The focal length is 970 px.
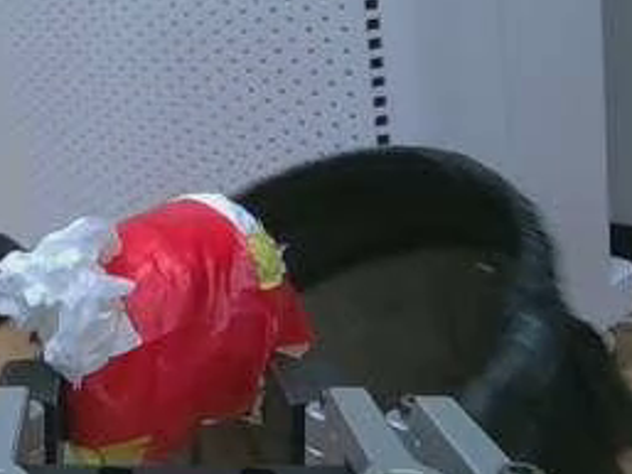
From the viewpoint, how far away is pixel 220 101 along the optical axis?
0.809 m

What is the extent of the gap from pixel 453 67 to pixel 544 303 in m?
0.369

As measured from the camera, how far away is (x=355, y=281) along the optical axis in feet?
1.705

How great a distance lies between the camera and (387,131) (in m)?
0.709

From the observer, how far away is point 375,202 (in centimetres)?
49.9

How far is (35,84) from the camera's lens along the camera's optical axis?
3.295ft

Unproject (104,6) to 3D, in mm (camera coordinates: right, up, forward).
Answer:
(-197, 217, 876)

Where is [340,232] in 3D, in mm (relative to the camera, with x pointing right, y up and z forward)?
(11, 3, 514)

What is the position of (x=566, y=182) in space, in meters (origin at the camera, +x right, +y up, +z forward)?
(0.203, 0.047, 0.853)

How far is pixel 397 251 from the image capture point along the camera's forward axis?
509 mm

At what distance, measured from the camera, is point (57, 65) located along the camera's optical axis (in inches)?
37.79

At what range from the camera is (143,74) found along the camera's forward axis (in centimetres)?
86.5

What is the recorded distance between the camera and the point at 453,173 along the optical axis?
17.99 inches
